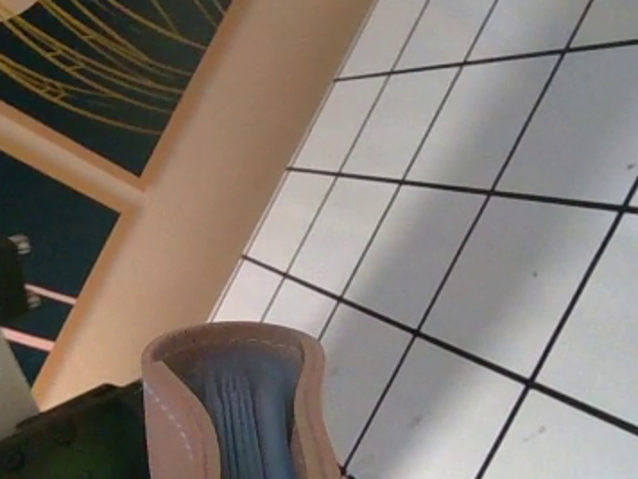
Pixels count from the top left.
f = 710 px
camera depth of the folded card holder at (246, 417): 9.0 cm.
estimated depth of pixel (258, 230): 72.1 cm.
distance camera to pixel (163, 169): 76.0 cm.
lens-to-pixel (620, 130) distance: 40.8 cm.
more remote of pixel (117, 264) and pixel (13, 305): Pixel (117, 264).
